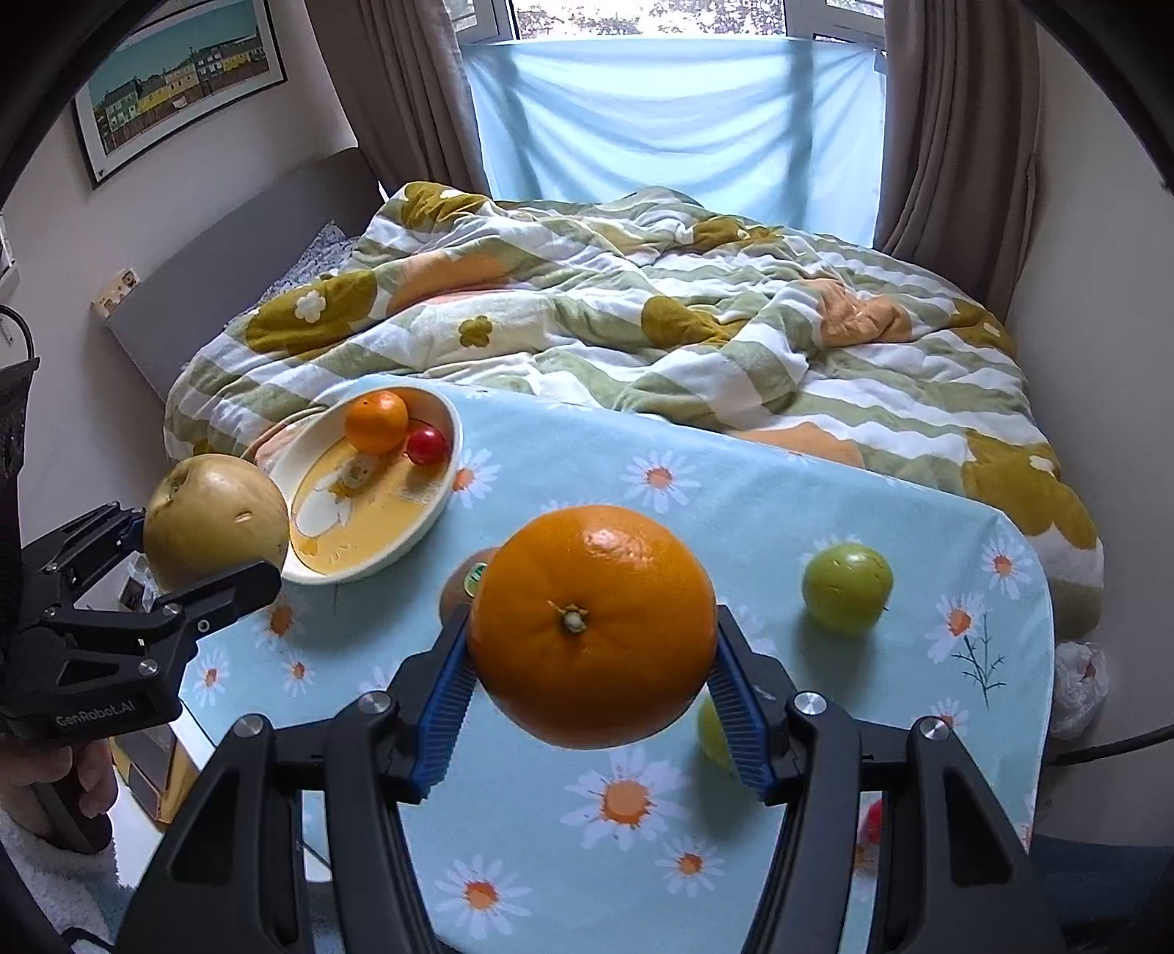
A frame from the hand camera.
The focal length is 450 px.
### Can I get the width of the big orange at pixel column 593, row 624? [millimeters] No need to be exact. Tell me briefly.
It's about 53 mm across.

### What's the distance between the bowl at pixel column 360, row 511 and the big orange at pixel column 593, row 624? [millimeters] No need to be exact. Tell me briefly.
roughly 314 mm

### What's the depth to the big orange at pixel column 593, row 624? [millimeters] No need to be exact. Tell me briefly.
I'd estimate 83 mm.

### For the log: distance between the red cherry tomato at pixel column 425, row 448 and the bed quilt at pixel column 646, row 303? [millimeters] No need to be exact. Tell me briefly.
Straight line: 511 mm.

